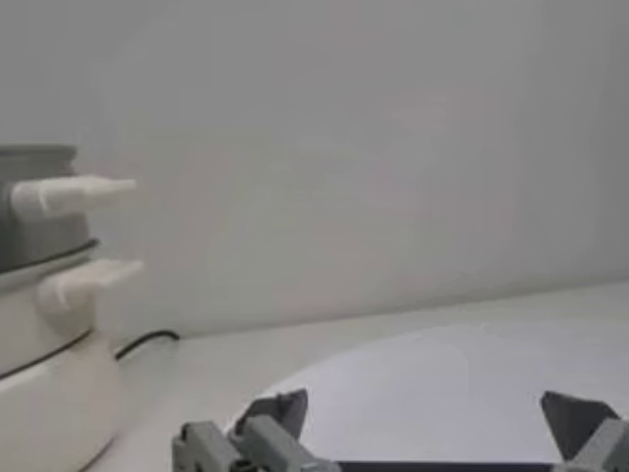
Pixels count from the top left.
Q: Tell me how far into the scene the spot at pixel (34, 421) sits, measured from the camera.
A: It's 0.384 m away.
Q: Quick one: depth of the spot at pixel (121, 59)?
A: I'd estimate 0.659 m.
Q: depth of the spot at pixel (473, 236)
A: About 0.650 m from the camera.
Q: As seen in the photo, which lies farther from the camera: the spot at pixel (458, 363) or the spot at pixel (33, 14)?
A: Probably the spot at pixel (33, 14).
Q: I need to know: is the spot at pixel (112, 318) over 2 m from the camera?
A: No.
Q: what is distance of the spot at pixel (182, 31) to the camera
A: 0.646 m or so.
Q: Give an estimate of the distance between the spot at pixel (458, 363) and the spot at pixel (112, 318).
A: Looks like 0.425 m.
